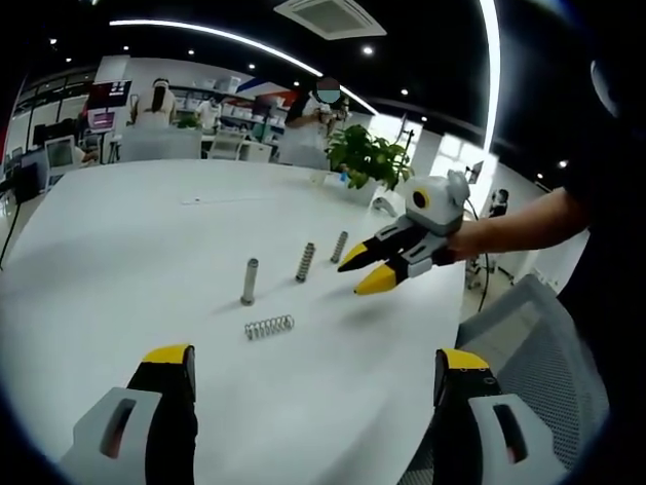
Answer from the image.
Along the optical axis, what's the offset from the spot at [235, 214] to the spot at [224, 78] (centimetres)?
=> 322.5 centimeters
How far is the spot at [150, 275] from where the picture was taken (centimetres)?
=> 20.6 centimeters
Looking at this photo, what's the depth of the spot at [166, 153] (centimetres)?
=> 79.7 centimeters
